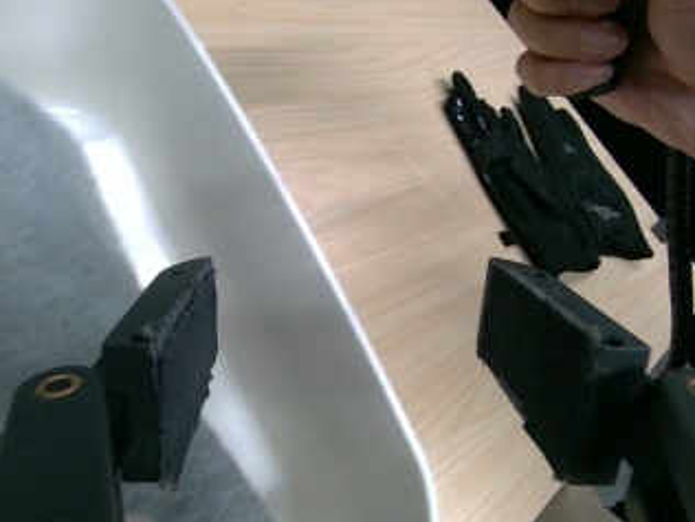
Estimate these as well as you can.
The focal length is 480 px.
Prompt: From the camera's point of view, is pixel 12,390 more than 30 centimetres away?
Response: Nope

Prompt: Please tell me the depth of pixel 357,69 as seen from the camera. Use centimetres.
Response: The camera is 41.5 centimetres from pixel 357,69.

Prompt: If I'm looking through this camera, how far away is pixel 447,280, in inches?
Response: About 13.7 inches from the camera.

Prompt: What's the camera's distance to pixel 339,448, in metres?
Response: Estimated at 0.184 metres.

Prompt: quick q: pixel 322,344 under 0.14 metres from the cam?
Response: Nope

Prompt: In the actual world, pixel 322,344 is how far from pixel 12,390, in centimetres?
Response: Just about 10.1 centimetres.

